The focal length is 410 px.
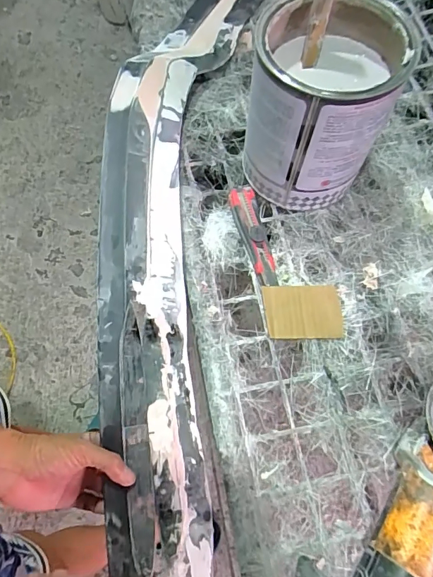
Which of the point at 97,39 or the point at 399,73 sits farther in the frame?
the point at 97,39

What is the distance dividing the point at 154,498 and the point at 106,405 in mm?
104

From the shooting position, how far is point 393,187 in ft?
1.950

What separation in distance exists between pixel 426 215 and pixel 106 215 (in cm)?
43.5

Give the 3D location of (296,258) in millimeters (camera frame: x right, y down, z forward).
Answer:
(108, -41, 561)

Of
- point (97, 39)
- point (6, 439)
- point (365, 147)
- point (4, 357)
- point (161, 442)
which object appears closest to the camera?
point (6, 439)

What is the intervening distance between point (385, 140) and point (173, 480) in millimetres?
547

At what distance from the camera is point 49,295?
133.3 centimetres

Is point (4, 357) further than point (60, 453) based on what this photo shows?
Yes

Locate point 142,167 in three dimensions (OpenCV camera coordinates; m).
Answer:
(-0.098, -0.159, 0.534)

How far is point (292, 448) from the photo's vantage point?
47.5 cm

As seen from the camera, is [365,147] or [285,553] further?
[365,147]

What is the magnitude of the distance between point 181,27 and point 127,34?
120.2 centimetres

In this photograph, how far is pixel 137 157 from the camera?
1.756 ft

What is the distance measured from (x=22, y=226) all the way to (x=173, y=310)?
1.153m

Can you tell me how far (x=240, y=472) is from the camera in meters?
0.458

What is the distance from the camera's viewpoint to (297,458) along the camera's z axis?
18.55 inches

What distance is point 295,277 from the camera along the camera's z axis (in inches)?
21.64

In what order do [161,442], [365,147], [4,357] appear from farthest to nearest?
[4,357]
[365,147]
[161,442]

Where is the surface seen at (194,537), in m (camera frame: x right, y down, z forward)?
(-0.021, 0.237, 0.404)

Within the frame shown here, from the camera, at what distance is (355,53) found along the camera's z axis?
1.613ft

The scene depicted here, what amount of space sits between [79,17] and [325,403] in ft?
6.232

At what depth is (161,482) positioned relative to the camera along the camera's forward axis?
42.1 centimetres
